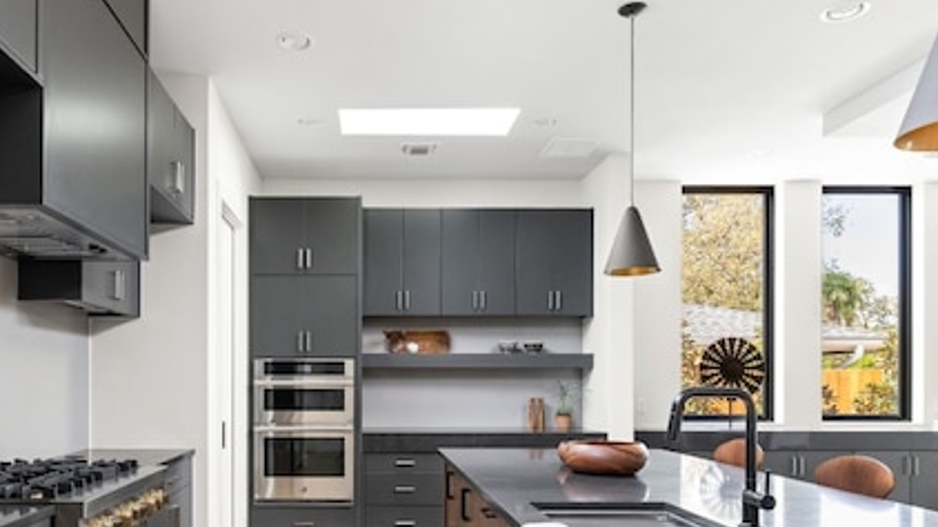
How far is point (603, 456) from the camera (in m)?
2.908
